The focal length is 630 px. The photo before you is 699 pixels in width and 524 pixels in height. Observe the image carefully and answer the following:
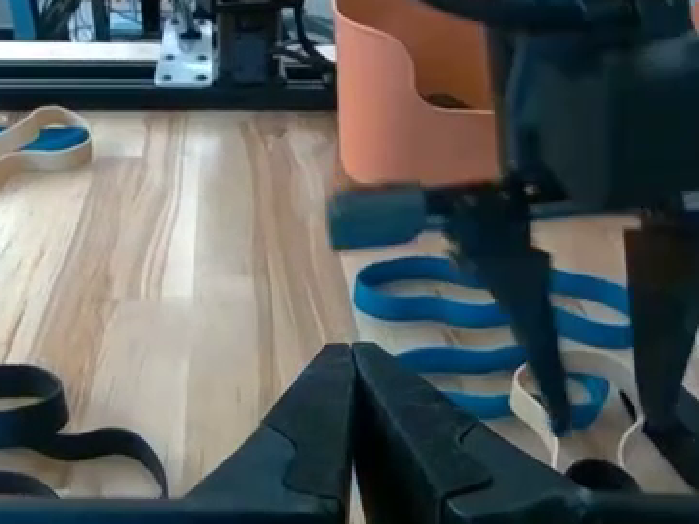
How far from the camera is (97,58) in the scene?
626 mm

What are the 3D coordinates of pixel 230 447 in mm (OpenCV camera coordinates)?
(-51, 79, 262)

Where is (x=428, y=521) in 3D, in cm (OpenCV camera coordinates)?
(0.8, 2.6, 6.4)

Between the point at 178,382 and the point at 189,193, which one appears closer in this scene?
the point at 178,382

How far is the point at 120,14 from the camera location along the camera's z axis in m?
2.816

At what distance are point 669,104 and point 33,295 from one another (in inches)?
12.18

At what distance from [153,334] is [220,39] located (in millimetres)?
318

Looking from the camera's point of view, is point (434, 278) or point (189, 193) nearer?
point (434, 278)

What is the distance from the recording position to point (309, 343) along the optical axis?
320 millimetres

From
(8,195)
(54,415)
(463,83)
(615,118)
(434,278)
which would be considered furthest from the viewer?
(463,83)

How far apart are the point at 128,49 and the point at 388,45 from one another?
1.305 ft

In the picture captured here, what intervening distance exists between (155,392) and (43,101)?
35.3 centimetres

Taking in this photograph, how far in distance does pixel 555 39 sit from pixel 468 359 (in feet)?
0.530

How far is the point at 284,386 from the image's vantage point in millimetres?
294

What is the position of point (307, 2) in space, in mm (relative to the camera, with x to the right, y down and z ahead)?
(-38, -225, 541)

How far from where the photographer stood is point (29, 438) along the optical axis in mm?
235

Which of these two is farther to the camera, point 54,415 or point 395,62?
point 395,62

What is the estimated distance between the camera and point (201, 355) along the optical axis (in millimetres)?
304

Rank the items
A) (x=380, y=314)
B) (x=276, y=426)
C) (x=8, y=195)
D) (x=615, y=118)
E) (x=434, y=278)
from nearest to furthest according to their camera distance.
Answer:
1. (x=276, y=426)
2. (x=615, y=118)
3. (x=380, y=314)
4. (x=434, y=278)
5. (x=8, y=195)

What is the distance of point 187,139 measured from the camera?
0.498 m

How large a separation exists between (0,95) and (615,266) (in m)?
0.496

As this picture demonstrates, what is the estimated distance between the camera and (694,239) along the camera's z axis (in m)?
0.203

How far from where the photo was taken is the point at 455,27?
53.3 cm
